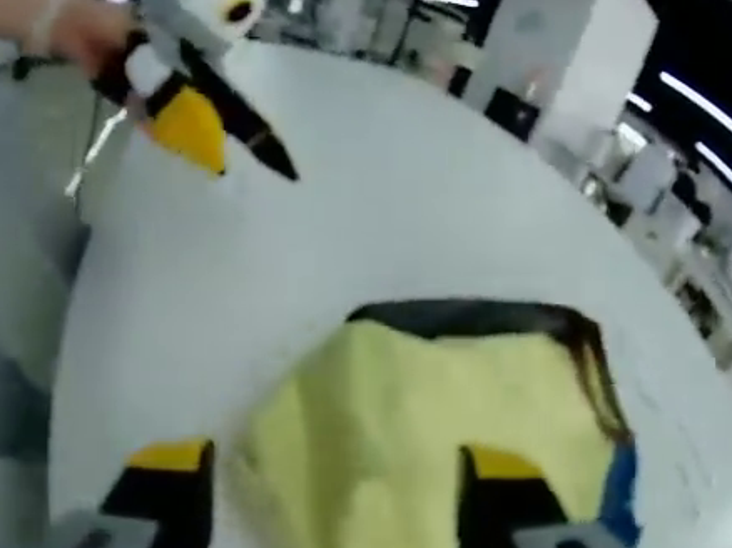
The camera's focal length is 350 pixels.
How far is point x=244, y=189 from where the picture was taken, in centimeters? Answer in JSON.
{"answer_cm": 34.4}

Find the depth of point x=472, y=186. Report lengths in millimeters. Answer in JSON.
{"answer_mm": 570}

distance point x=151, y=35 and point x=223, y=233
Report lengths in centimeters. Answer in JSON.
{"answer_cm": 17.7}

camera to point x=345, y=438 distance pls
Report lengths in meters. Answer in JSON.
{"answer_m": 0.137}

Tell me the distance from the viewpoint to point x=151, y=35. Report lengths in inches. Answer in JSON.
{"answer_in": 6.3}

